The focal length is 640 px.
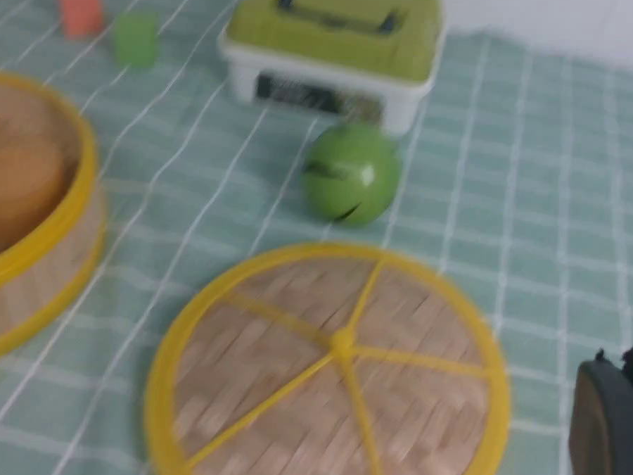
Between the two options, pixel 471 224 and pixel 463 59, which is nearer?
pixel 471 224

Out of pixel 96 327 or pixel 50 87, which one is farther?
pixel 50 87

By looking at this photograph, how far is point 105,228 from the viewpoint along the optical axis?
477 millimetres

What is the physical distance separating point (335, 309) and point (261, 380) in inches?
2.64

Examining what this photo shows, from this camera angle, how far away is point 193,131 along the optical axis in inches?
21.90

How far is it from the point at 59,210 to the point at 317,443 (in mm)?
203

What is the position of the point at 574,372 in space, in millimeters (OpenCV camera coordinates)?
(170, 89, 410)

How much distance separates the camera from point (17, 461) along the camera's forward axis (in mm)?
363

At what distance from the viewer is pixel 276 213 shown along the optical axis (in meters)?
0.495

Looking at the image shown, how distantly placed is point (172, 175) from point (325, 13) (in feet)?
0.628

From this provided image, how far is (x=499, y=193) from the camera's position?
51.8 centimetres

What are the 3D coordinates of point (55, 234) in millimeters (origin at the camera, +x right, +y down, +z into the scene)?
(-153, -2, 388)

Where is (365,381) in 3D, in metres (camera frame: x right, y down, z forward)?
(0.029, 0.085, 0.371)

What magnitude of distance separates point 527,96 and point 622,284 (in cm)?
23.0

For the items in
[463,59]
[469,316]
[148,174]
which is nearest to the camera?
[469,316]

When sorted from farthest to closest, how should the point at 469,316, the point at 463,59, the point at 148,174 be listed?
the point at 463,59, the point at 148,174, the point at 469,316

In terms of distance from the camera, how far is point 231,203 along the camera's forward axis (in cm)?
50.0

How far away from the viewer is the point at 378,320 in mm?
402

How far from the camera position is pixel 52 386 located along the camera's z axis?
395 millimetres

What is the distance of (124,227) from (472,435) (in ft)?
0.943

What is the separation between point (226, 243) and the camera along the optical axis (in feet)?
1.554

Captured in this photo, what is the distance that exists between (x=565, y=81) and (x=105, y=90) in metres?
0.442
